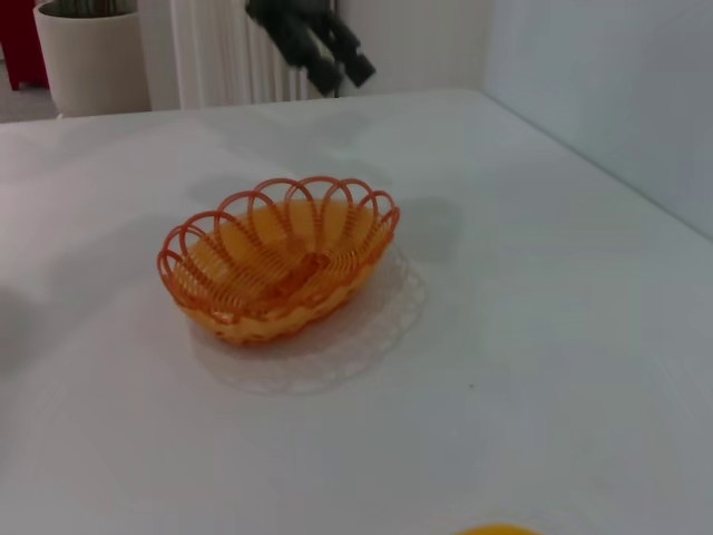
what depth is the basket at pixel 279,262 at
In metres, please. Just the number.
0.465
